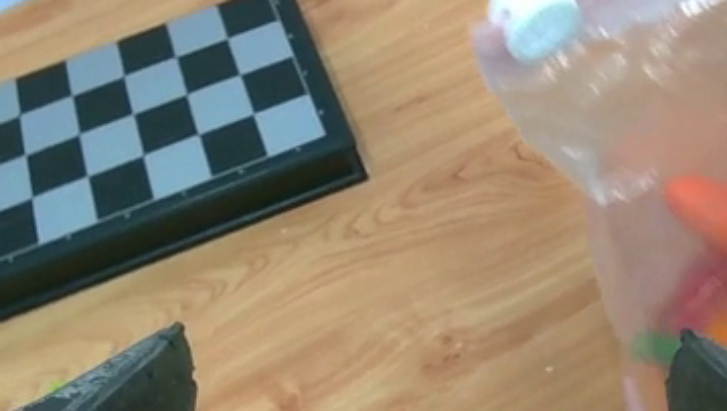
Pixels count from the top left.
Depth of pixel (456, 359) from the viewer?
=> 472 mm
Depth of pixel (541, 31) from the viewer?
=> 172 mm
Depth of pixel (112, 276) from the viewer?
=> 546 mm
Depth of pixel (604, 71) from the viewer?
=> 180 mm
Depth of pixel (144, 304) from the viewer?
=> 533 mm
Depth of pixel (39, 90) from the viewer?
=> 597 mm
